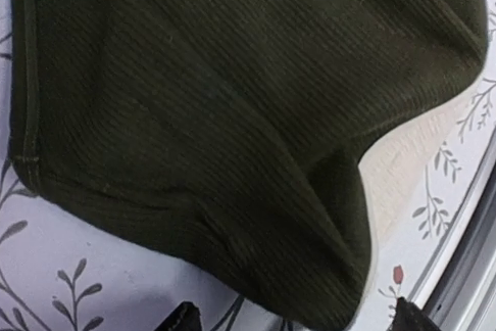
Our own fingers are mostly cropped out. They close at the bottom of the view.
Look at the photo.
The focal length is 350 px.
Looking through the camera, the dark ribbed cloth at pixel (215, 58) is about 0.09 meters away.
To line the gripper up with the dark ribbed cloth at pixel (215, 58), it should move 0.02 meters to the left and 0.07 meters up.
